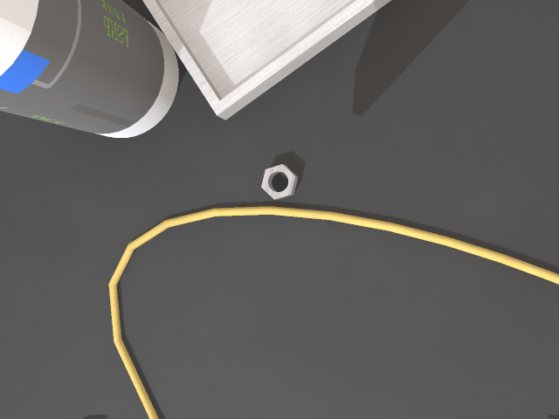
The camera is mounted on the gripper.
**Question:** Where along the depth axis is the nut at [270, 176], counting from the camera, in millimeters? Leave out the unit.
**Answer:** 210

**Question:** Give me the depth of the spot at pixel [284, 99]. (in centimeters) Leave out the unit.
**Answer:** 21.4

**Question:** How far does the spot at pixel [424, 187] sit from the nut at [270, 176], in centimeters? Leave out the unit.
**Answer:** 6.2

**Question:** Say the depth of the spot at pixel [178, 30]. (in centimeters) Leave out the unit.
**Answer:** 22.0

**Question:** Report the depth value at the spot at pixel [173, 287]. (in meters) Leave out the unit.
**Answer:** 0.225

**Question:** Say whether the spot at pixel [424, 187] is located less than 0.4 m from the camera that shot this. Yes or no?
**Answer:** yes

